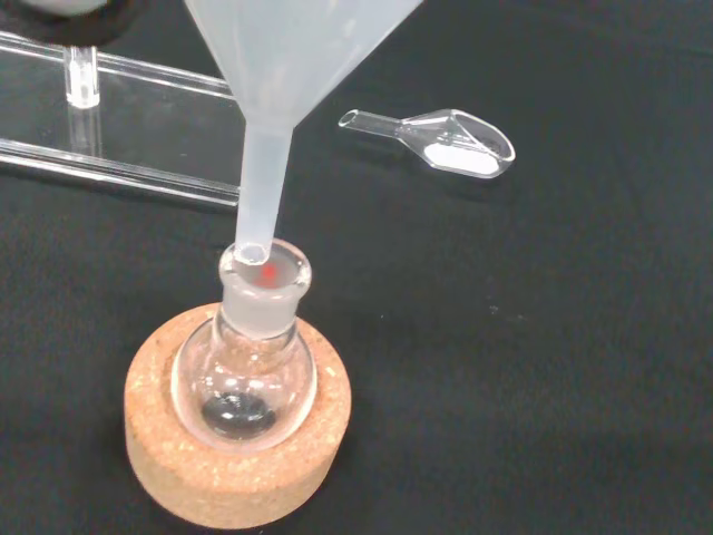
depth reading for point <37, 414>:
24.8 centimeters
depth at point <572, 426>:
30.1 centimeters
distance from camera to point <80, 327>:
27.7 centimeters
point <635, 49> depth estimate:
59.2 centimeters
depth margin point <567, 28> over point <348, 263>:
25.2 centimeters
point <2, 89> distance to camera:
35.6 centimeters
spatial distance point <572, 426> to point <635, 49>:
41.5 centimeters
